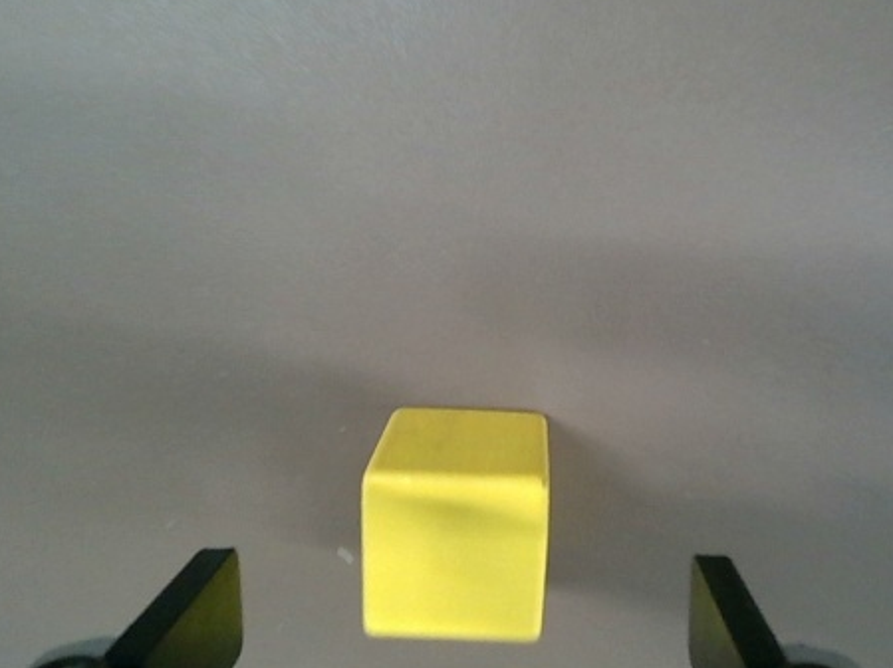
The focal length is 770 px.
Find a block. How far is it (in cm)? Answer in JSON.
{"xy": [453, 478], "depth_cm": 20.6}
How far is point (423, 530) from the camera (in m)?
0.207
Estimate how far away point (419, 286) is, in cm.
23.9
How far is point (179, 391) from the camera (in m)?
0.250
